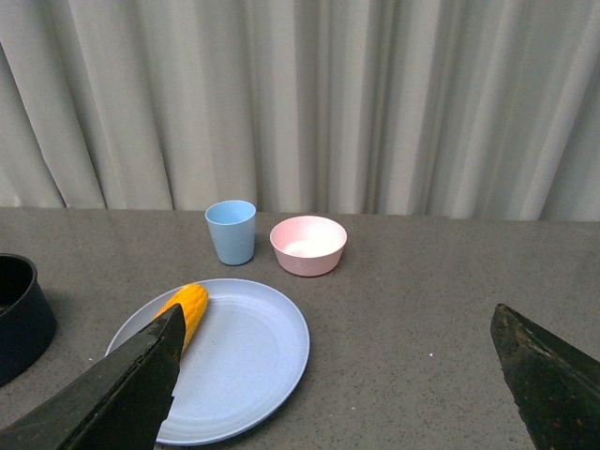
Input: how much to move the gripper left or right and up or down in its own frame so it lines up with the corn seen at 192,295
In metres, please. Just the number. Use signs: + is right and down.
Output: [-0.144, 0.235]
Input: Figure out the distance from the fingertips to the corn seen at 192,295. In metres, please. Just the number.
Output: 0.397
